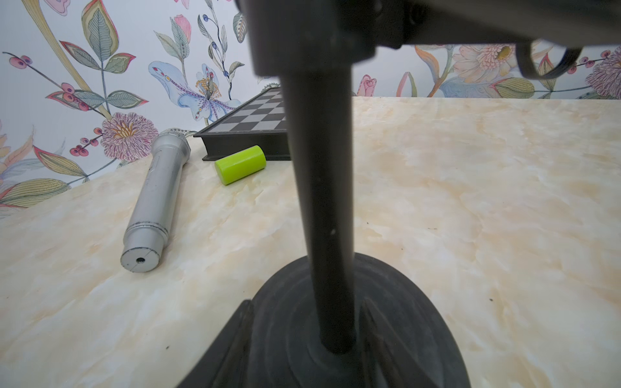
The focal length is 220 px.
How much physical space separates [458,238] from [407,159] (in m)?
0.128

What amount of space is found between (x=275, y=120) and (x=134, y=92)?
0.906ft

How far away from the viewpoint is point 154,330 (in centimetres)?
13.8

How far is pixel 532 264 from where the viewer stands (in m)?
0.143

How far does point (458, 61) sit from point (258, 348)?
0.613 meters

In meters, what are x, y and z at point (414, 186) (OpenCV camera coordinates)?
(0.111, -0.002, 0.226)

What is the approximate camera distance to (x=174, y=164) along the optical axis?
0.887ft

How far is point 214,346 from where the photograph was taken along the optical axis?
68 mm

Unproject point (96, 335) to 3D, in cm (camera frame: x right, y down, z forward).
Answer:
(-13.6, 8.8, 14.0)

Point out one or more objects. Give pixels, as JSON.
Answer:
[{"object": "pole", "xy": [318, 202]}]

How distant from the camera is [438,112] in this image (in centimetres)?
39.0

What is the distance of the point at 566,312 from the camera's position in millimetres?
119

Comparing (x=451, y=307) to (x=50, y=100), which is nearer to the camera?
(x=451, y=307)

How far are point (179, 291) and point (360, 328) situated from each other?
13.3 cm

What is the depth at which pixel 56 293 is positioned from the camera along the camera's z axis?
0.170 meters

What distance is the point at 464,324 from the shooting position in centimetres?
12.0

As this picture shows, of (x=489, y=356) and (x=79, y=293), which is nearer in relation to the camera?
(x=489, y=356)

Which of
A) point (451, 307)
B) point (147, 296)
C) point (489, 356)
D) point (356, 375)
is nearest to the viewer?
point (356, 375)
